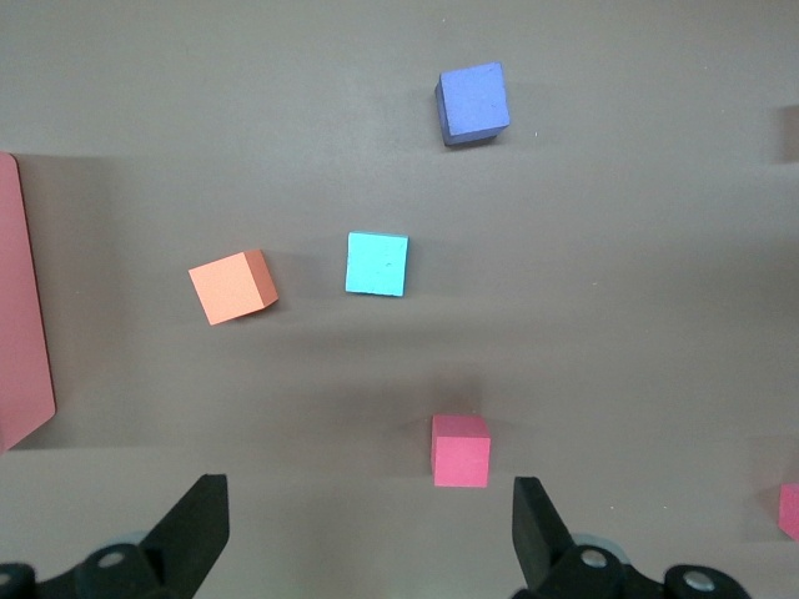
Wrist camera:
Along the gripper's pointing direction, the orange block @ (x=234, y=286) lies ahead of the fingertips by 32.3 centimetres.
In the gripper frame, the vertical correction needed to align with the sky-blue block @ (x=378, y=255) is 8.3 centimetres up.
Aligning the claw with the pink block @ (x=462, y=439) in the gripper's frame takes 7.3 centimetres to the right and 11.3 centimetres down.
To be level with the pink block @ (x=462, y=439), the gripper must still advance 34.6 centimetres.
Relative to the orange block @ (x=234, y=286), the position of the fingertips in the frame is lower.
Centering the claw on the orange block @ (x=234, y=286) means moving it 15.9 centimetres to the left and 5.3 centimetres up.
